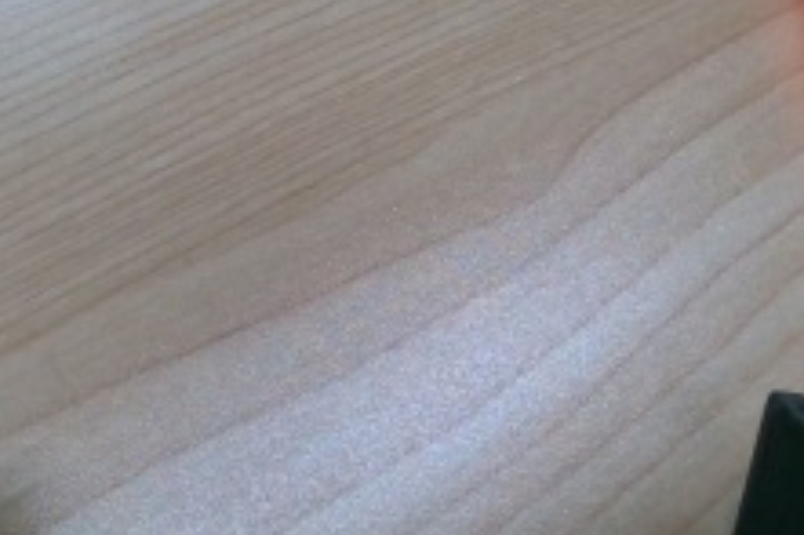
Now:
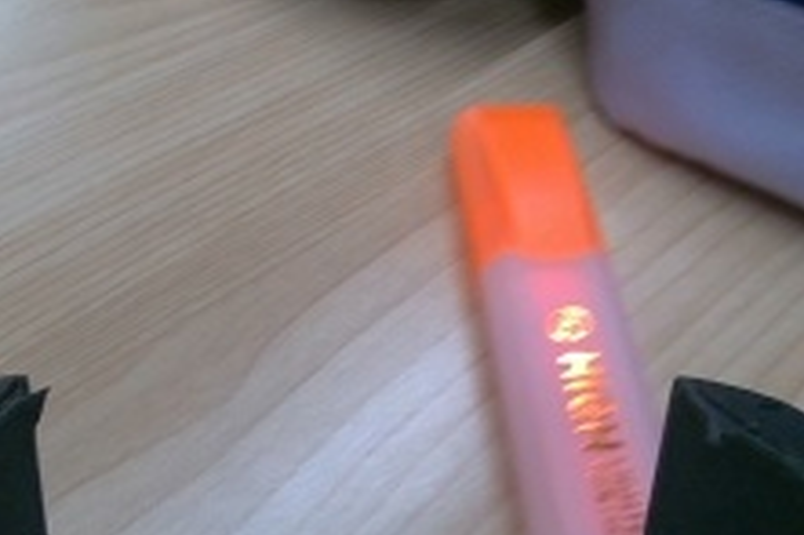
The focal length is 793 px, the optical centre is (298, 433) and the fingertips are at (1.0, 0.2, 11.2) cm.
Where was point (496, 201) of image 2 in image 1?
out of view
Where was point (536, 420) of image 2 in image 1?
out of view
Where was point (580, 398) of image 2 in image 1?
out of view
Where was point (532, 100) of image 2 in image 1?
out of view
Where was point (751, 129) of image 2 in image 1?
out of view
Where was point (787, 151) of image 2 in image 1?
out of view
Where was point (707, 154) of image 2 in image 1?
out of view
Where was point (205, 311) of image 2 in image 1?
[510, 91]
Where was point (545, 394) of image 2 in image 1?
out of view
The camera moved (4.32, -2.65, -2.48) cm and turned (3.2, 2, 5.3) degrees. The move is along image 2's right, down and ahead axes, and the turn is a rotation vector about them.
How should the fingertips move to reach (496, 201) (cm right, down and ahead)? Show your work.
Same point in image 1: out of view, so can't triangulate
Depth ≈ 15.4 cm
Right of the camera = (x − centre x) × depth ÷ focal length = (496 − 298) × 15.4 ÷ 793 = 3.8 cm
Down from the camera = (y − centre y) × depth ÷ focal length = (201 − 433) × 15.4 ÷ 793 = -4.5 cm
Offset = (right, down, depth) − fingertips = (3.8, -4.5, 15.4) − (1.0, 0.2, 11.2) = (2.8, -4.7, 4.2) cm
Between the fingers? no
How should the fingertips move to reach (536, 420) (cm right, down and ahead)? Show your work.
Same point in image 1: out of view, so can't triangulate
Depth ≈ 13.4 cm
Right of the camera = (x − centre x) × depth ÷ focal length = (536 − 298) × 13.4 ÷ 793 = 4.0 cm
Down from the camera = (y − centre y) × depth ÷ focal length = (420 − 433) × 13.4 ÷ 793 = -0.2 cm
Offset = (right, down, depth) − fingertips = (4.0, -0.2, 13.4) − (1.0, 0.2, 11.2) = (3.0, -0.4, 2.2) cm
Between the fingers? no
